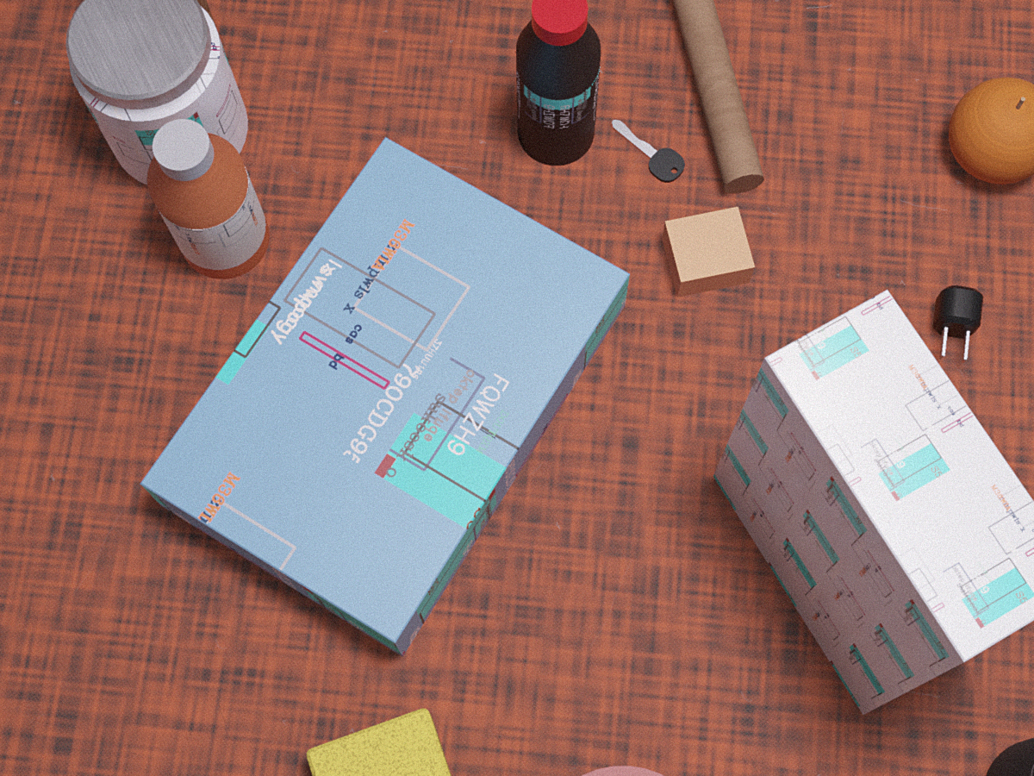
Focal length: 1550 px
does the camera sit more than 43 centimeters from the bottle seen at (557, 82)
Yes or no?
Yes.
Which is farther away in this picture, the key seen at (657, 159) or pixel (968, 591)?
key seen at (657, 159)
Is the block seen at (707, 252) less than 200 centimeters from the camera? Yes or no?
Yes.
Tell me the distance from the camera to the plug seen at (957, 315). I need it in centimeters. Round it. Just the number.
88
